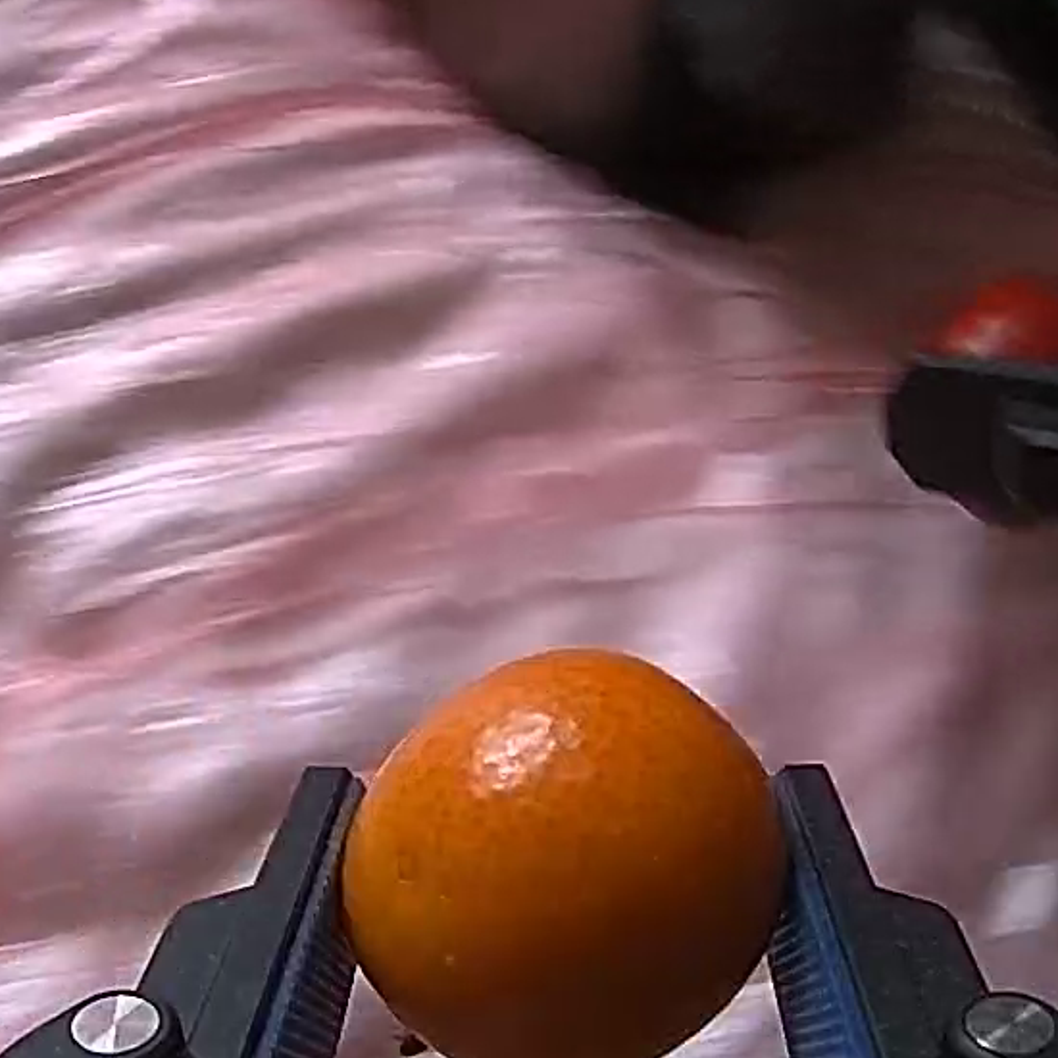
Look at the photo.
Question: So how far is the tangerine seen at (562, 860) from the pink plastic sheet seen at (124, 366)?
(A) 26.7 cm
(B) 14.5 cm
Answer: B

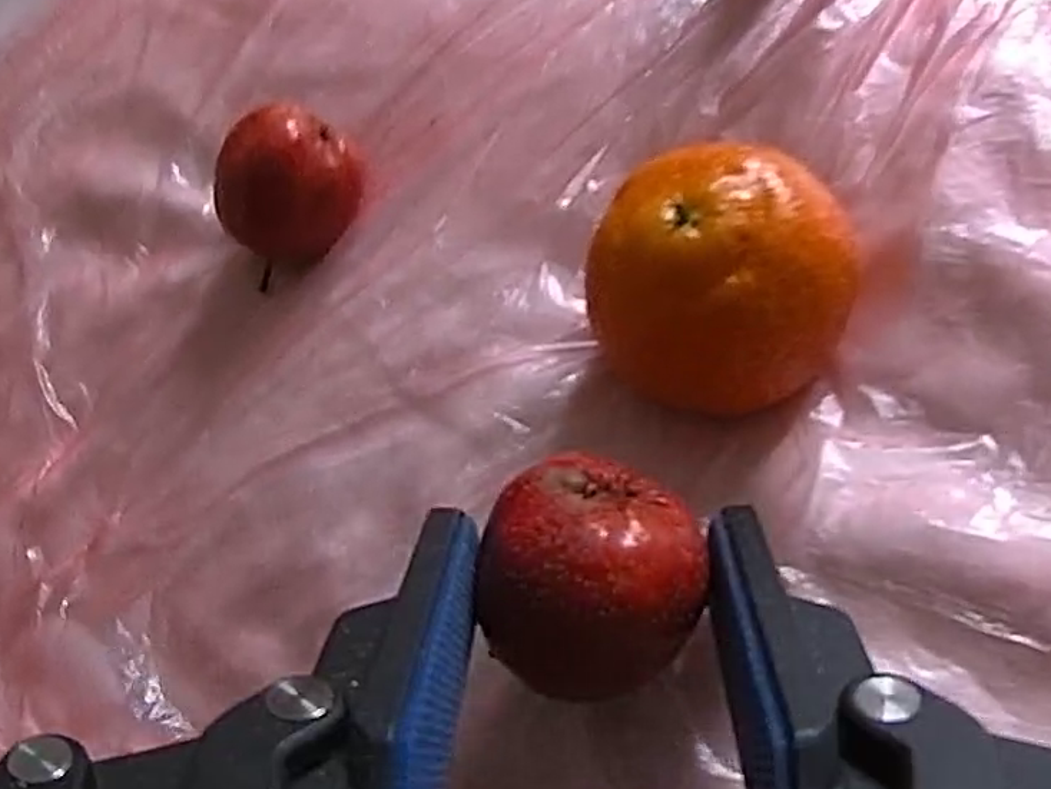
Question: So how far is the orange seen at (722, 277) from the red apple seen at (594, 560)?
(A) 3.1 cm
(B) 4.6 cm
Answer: B

